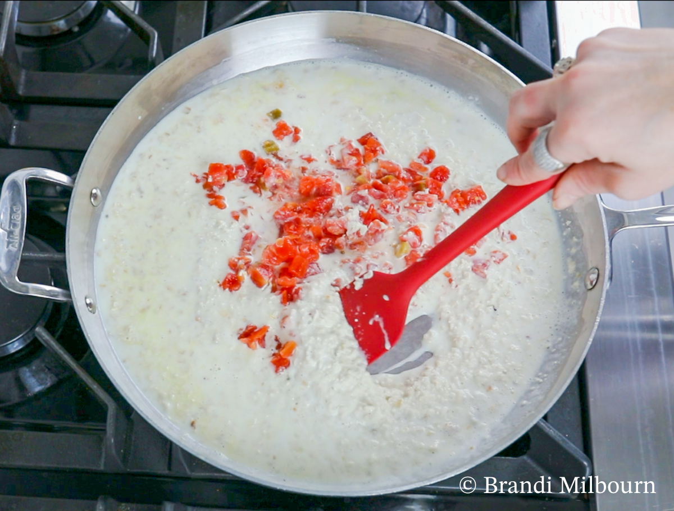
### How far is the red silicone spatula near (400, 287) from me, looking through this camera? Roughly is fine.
About 567 mm.

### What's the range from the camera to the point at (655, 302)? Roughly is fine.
About 603 mm.

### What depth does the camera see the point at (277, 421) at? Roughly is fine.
About 561 mm.

